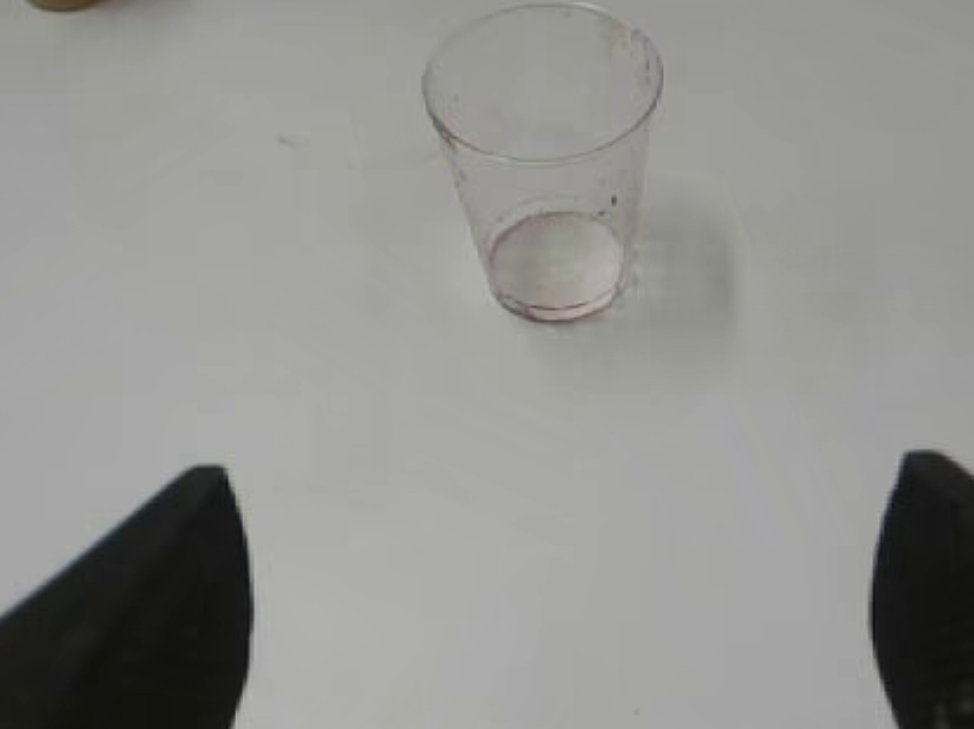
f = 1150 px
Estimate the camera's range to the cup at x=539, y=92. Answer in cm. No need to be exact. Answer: It's roughly 40 centimetres from the lens.
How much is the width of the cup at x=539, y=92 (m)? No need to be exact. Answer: Something like 0.06 metres.
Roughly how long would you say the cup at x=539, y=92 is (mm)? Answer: around 102 millimetres
